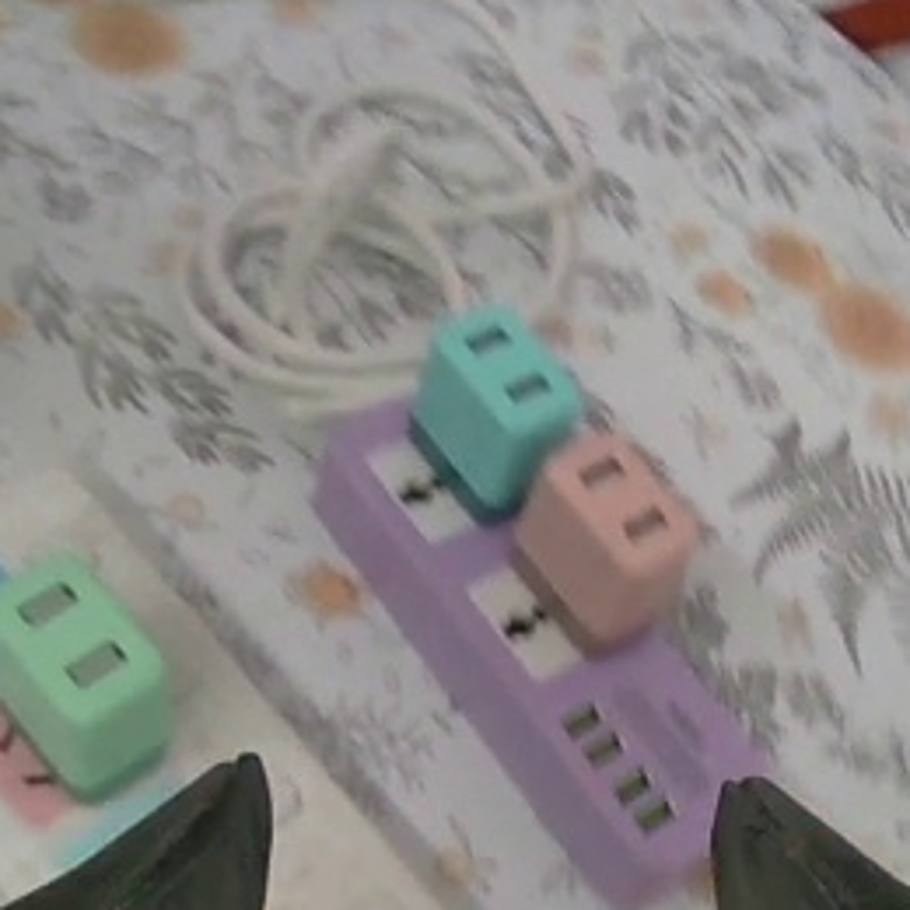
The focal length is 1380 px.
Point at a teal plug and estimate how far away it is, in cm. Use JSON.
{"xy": [505, 400], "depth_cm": 35.5}
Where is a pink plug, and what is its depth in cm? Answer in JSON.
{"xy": [603, 526], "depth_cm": 34.1}
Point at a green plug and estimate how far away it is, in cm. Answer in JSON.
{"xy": [82, 673], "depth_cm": 29.2}
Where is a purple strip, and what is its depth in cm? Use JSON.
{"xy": [551, 687], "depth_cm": 36.8}
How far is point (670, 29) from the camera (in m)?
0.577
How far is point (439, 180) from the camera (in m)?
0.501
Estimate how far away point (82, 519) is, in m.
0.362
